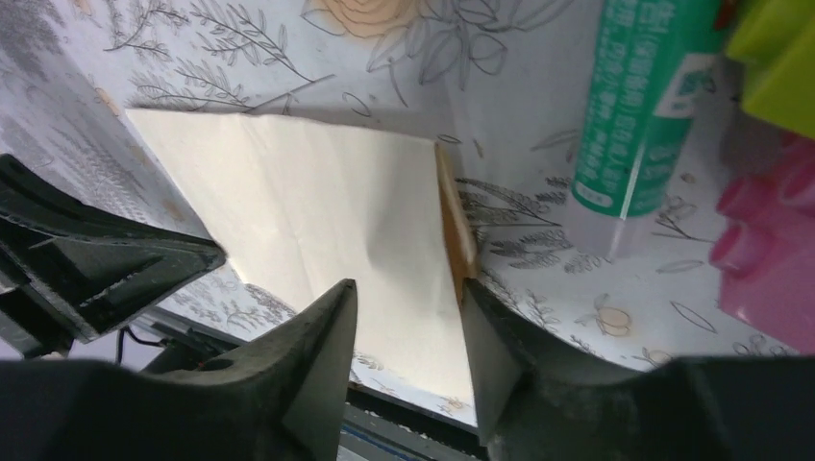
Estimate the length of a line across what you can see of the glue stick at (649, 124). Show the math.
Actual size ≈ 1.8 cm
Endpoints: (586, 112), (686, 132)
Size in the image = √((686 - 586)² + (132 - 112)²) = 102 px
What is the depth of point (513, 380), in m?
0.08
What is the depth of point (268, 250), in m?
0.23
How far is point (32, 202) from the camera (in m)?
0.21
